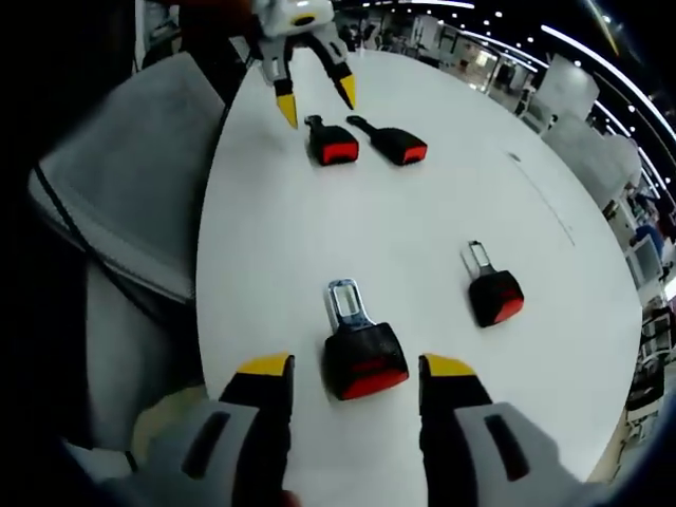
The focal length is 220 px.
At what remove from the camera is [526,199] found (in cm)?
29.5

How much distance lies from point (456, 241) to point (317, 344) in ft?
0.58

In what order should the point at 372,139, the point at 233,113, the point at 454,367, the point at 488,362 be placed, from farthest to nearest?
1. the point at 233,113
2. the point at 372,139
3. the point at 488,362
4. the point at 454,367

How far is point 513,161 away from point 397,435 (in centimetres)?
55.7

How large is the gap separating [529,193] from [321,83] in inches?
22.11

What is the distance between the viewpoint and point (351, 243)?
20.6 centimetres

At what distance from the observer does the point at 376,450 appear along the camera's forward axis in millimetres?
119

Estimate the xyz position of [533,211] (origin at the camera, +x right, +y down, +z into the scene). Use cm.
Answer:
(32.7, -8.2, 28.1)

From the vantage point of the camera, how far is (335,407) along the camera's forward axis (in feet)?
0.45

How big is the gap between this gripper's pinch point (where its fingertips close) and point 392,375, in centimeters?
2.9

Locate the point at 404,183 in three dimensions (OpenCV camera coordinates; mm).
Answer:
(72, -93, 259)

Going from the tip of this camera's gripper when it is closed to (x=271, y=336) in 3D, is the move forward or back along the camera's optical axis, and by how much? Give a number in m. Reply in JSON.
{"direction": "forward", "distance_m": 0.032}

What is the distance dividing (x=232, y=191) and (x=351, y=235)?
0.15 metres

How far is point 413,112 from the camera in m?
0.40

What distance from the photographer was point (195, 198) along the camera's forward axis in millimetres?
240

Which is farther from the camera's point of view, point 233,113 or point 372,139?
point 233,113

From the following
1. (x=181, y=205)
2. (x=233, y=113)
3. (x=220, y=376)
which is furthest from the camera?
(x=233, y=113)

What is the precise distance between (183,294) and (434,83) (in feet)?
3.33

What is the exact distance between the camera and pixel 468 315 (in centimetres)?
18.1

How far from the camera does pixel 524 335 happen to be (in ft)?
0.57

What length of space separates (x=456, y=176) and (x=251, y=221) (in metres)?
0.28

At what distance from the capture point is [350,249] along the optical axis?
20.3cm

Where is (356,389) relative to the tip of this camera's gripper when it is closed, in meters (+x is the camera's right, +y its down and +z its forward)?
(0.003, 0.022, 0.001)

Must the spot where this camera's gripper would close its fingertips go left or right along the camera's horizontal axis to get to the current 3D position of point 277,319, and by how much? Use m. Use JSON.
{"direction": "left", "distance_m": 0.057}

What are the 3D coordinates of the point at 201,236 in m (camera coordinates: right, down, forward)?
(-0.148, -0.023, 0.194)

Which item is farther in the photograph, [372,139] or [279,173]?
[372,139]

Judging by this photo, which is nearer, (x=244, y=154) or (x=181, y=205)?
(x=181, y=205)
